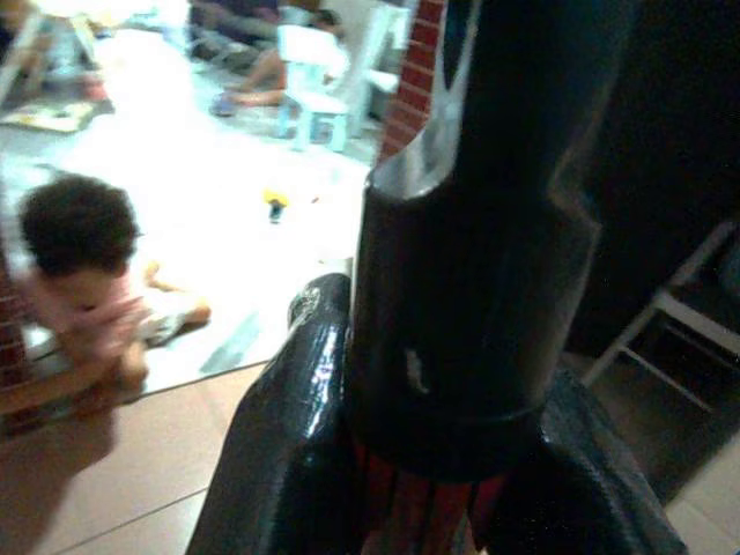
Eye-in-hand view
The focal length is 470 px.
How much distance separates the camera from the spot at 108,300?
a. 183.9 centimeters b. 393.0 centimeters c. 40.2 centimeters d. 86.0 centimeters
d
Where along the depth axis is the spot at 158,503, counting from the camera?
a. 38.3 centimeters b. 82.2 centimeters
b
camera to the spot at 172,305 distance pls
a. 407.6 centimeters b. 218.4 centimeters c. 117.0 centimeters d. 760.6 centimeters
c
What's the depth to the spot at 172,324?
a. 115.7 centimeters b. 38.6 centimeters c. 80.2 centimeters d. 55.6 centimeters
a
